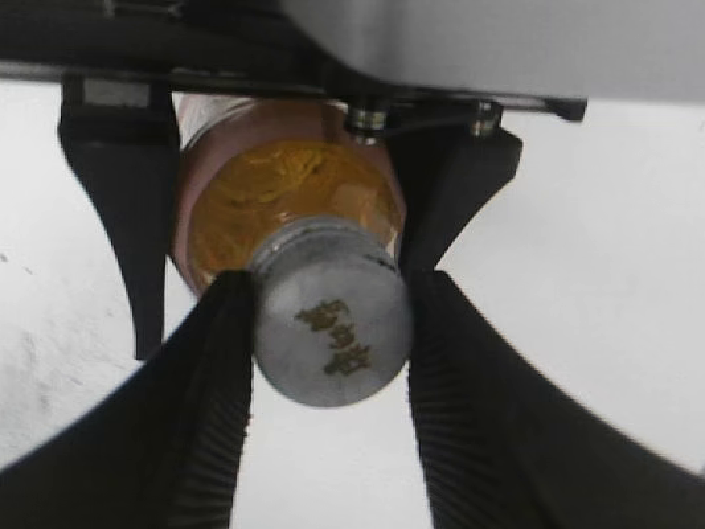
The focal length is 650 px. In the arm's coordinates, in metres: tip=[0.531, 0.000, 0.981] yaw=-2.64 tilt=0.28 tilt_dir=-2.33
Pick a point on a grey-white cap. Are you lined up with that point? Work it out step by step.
Grey-white cap: at (332, 314)
Going straight down, the gripper lands at: (334, 323)
Offset right in the picture ≈ -0.003 m
Offset up in the picture ≈ 0.009 m
Picture right, in the arm's axes = (cos(yaw), sin(yaw)) = (cos(-2.64), sin(-2.64)) = (-0.877, -0.481)
Picture up, in the arm's axes = (-sin(yaw), cos(yaw)) = (0.481, -0.877)
Move = offset right × picture right + offset up × picture up = -0.003 × (-0.877, -0.481) + 0.009 × (0.481, -0.877) = (0.007, -0.006) m
Target = tip + move = (0.531, 0.000) + (0.007, -0.006) = (0.538, -0.006) m
Length of the move = √(0.007² + (-0.006)²) = 0.009 m
Lined up (within 0.02 m)? 0.009 < 0.02, so yes
